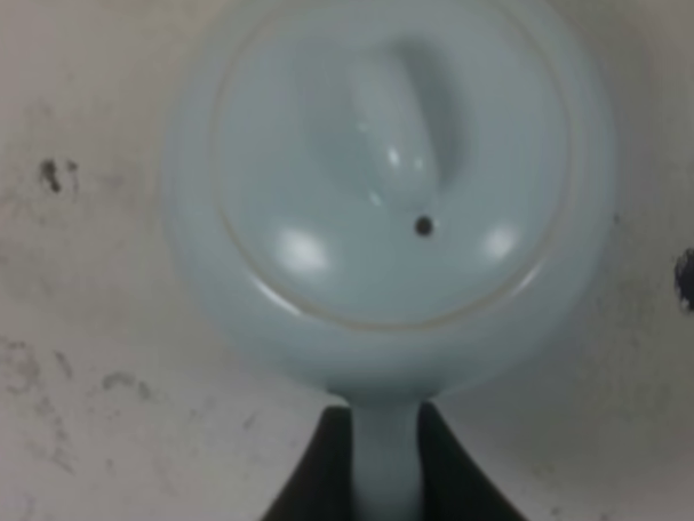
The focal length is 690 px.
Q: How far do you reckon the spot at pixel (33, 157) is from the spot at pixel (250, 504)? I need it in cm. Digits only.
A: 10.7
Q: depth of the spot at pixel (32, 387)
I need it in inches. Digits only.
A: 7.3
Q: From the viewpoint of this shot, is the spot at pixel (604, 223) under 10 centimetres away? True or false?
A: False.
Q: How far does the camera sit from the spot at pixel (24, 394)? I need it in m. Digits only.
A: 0.185
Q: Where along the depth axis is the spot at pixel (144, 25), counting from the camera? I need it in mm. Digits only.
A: 183
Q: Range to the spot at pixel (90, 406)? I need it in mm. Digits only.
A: 181
